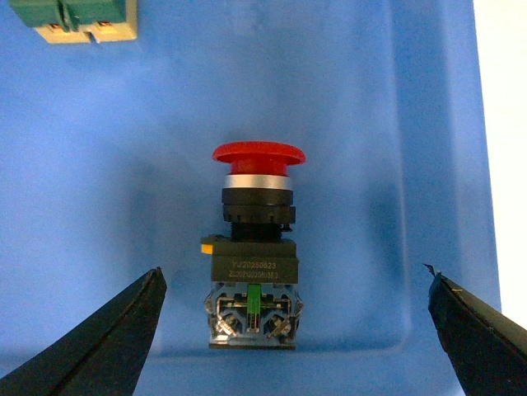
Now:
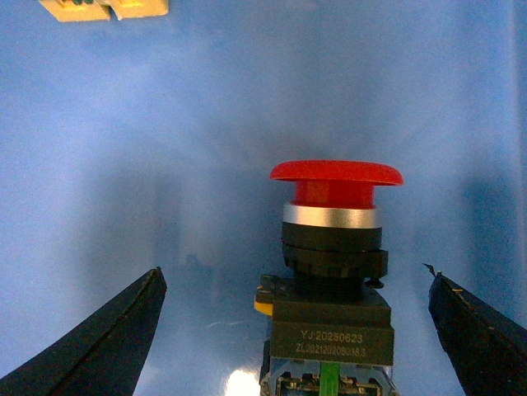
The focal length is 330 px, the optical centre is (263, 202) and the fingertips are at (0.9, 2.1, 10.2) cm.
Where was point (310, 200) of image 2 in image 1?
[240, 170]
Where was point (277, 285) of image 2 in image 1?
[218, 236]
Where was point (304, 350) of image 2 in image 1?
[234, 275]
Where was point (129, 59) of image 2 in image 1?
[107, 75]
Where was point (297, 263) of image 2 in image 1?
[231, 216]
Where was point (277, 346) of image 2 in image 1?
[215, 274]
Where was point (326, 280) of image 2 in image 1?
[251, 226]
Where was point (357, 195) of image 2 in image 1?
[274, 166]
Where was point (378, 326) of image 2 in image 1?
[287, 256]
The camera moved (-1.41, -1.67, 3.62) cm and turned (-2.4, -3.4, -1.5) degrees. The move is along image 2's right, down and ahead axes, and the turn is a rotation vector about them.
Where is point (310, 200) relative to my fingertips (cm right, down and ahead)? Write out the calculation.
In image 1: (240, 170)
Lens distortion: small
With the camera's turn undone = (240, 170) rotated by (2.4, 3.4, 1.5) degrees = (261, 156)
Disparity in x = 261 - 310 = -49 px
Pixels from centre = 261 - 263 = -2 px
Depth = (focal length * move right - pixels from centre * move ahead) / disparity = (330 * (-1.41) - (-2) * 3.62) / (-49) = (-465.3 - (-7.24)) / (-49) = -458.06 / (-49) = 9.3 cm
Right of the camera = (x - centre x) * depth / focal length = (310 - 263) * 9.3 / 330 = 1.3 cm
Down from the camera = (y - centre y) * depth / focal length = (200 - 202) * 9.3 / 330 = -0.1 cm
From the fingertips = (right, down, depth) - fingertips = (1.3, -0.1, 9.3) - (0.9, 2.1, 10.2) = (0.4, -2.2, -0.9) cm
Between the fingers? no
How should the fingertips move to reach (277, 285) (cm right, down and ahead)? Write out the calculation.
In image 1: (218, 236)
Lens distortion: small
With the camera's turn undone = (218, 236) rotated by (2.4, 3.4, 1.5) degrees = (237, 221)
Disparity in y = 221 - 285 = -64 px
Pixels from centre = 221 - 202 = 19 px
Depth = (focal length * move down - pixels from centre * move ahead) / disparity = (330 * (-1.67) - 19 * 3.62) / (-64) = (-551.1 - 68.78) / (-64) = -619.88 / (-64) = 9.7 cm
Right of the camera = (x - centre x) * depth / focal length = (277 - 263) * 9.7 / 330 = 0.4 cm
Down from the camera = (y - centre y) * depth / focal length = (285 - 202) * 9.7 / 330 = 2.4 cm
From the fingertips = (right, down, depth) - fingertips = (0.4, 2.4, 9.7) - (0.9, 2.1, 10.2) = (-0.5, 0.3, -0.5) cm
Between the fingers? yes
